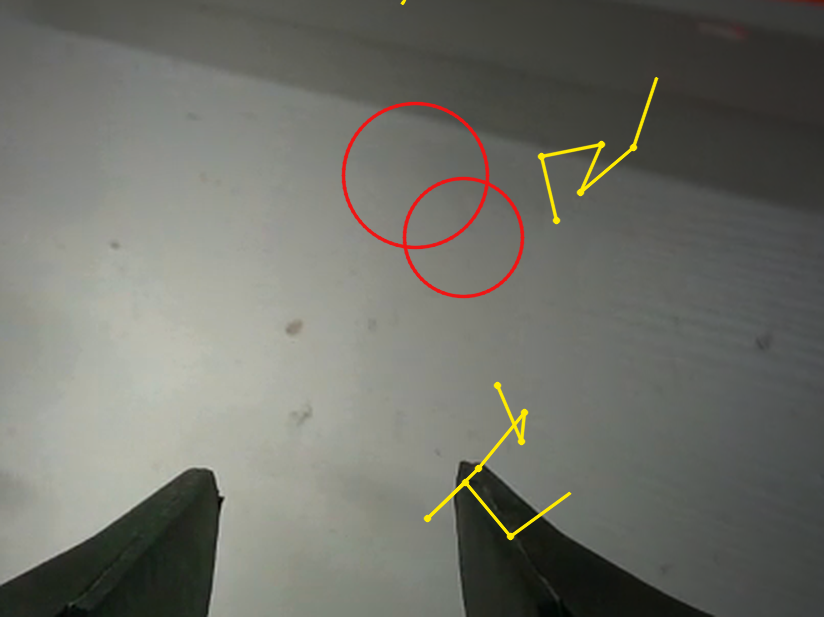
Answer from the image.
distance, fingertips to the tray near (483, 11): 119 mm
